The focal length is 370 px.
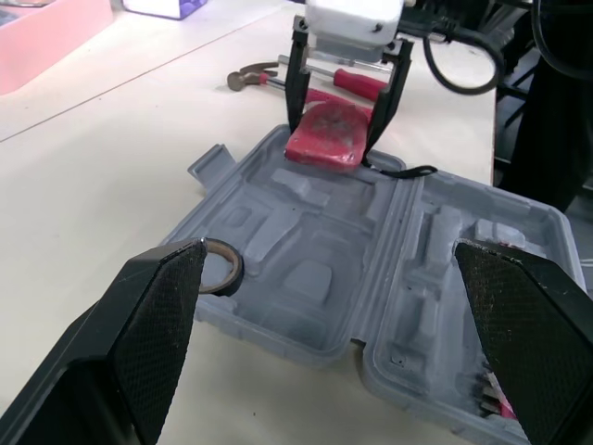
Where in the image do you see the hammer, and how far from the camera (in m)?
(255,75), 0.423 m

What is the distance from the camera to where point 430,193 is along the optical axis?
0.972ft

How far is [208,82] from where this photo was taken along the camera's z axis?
417 millimetres

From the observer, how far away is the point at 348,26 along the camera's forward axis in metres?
0.184

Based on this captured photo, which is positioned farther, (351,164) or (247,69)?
(247,69)

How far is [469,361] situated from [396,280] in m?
0.058

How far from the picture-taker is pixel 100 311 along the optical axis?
62 millimetres

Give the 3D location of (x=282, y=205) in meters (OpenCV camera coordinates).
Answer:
(-0.012, -0.012, 0.268)

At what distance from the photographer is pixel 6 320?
18.9cm

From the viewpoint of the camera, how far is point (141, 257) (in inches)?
3.05

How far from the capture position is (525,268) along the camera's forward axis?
0.243 ft

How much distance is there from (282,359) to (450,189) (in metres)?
0.199

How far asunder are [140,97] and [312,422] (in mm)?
350

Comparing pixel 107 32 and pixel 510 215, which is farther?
pixel 107 32

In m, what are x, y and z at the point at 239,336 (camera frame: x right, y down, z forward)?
(-0.031, 0.061, 0.192)

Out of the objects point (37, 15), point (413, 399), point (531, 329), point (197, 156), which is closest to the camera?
point (531, 329)

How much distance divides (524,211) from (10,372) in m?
0.350

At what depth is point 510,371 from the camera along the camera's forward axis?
76mm
